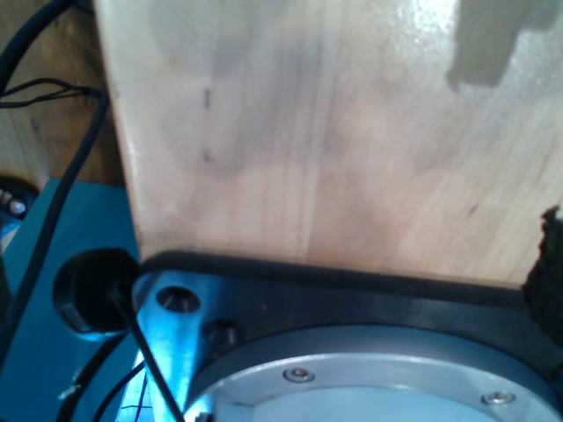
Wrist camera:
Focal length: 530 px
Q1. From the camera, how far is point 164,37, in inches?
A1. 3.8 inches

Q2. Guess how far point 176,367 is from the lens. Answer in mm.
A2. 165 millimeters

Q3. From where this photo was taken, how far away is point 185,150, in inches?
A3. 4.5 inches

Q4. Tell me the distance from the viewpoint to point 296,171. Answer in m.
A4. 0.115 meters

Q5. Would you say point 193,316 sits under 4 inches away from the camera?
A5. No

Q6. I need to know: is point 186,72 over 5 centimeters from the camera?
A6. Yes

